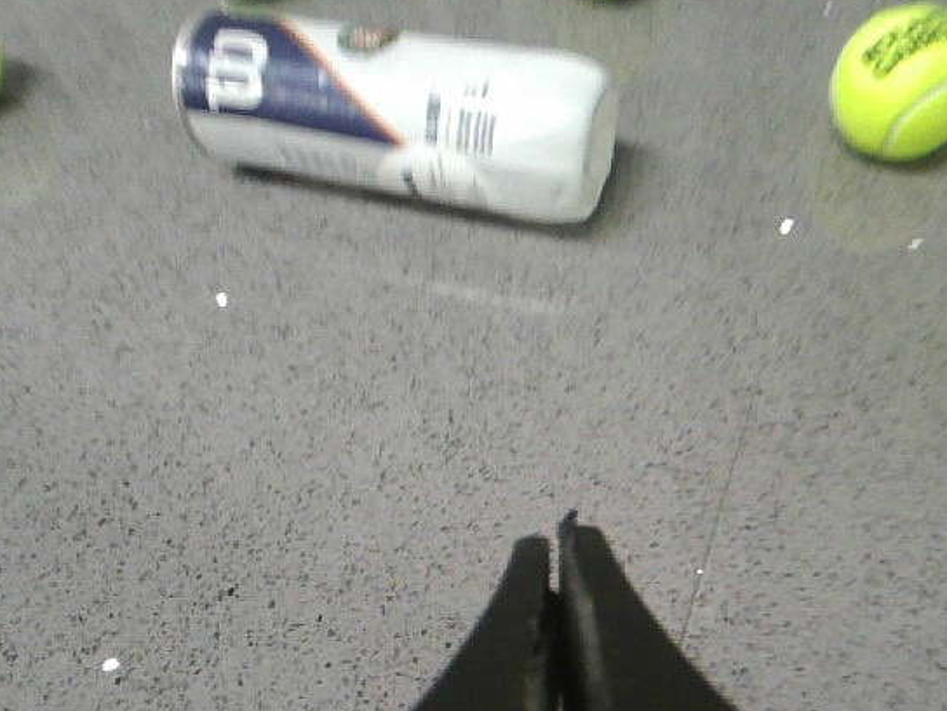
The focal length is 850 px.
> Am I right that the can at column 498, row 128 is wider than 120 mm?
no
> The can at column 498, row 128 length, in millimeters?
roughly 202 mm
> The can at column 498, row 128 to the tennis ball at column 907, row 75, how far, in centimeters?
roughly 18 cm
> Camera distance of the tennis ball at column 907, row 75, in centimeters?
roughly 37 cm
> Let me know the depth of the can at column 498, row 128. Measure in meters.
roughly 0.35 m
